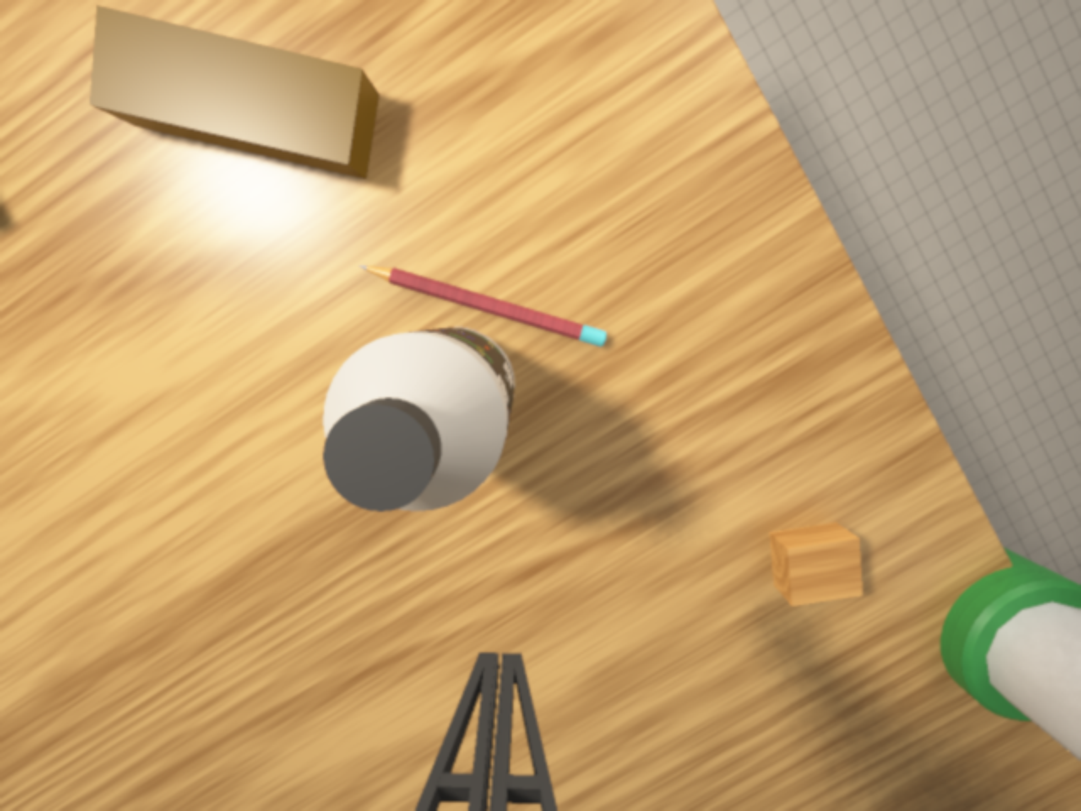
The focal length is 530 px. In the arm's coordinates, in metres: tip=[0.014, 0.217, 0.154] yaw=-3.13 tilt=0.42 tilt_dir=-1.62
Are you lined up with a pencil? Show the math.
Pencil: pixel (488, 304)
Going straight down, the gripper lands at: (518, 464)
Error right in the picture ~ -0.016 m
Error up in the picture ~ 0.088 m
Picture right, in the arm's axes = (cos(yaw), sin(yaw)) = (cos(-3.13), sin(-3.13)) = (-1.000, -0.012)
Picture up, in the arm's axes = (-sin(yaw), cos(yaw)) = (0.012, -1.000)
Move = error right * picture right + error up * picture up = -0.016 * (-1.000, -0.012) + 0.088 * (0.012, -1.000) = (0.017, -0.088) m
Goal = tip + move = (0.014, 0.217) + (0.017, -0.088) = (0.031, 0.129) m
Length of the move = sqrt(0.017**2 + (-0.088)**2) = 0.090 m
Lined up (within 0.02 m)? 0.090 >= 0.02, so no
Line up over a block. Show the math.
Block: pixel (816, 563)
Going straight down, the gripper lands at: (518, 464)
Error right in the picture ~ 0.163 m
Error up in the picture ~ -0.048 m
Picture right, in the arm's axes = (cos(yaw), sin(yaw)) = (cos(-3.13), sin(-3.13)) = (-1.000, -0.012)
Picture up, in the arm's axes = (-sin(yaw), cos(yaw)) = (0.012, -1.000)
Move = error right * picture right + error up * picture up = 0.163 * (-1.000, -0.012) + (-0.048) * (0.012, -1.000) = (-0.164, 0.046) m
Goal = tip + move = (0.014, 0.217) + (-0.164, 0.046) = (-0.150, 0.263) m
Length of the move = sqrt((-0.164)**2 + 0.046**2) = 0.170 m
Already lined up (within 0.02 m)? 0.170 >= 0.02, so no
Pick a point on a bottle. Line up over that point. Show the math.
Bottle: pixel (402, 436)
Going straight down, the gripper lands at: (518, 464)
Error right in the picture ~ -0.027 m
Error up in the picture ~ 0.050 m
Picture right, in the arm's axes = (cos(yaw), sin(yaw)) = (cos(-3.13), sin(-3.13)) = (-1.000, -0.012)
Picture up, in the arm's axes = (-sin(yaw), cos(yaw)) = (0.012, -1.000)
Move = error right * picture right + error up * picture up = -0.027 * (-1.000, -0.012) + 0.050 * (0.012, -1.000) = (0.028, -0.050) m
Goal = tip + move = (0.014, 0.217) + (0.028, -0.050) = (0.042, 0.167) m
Length of the move = sqrt(0.028**2 + (-0.050)**2) = 0.057 m
Already lined up (within 0.02 m)? 0.057 >= 0.02, so no
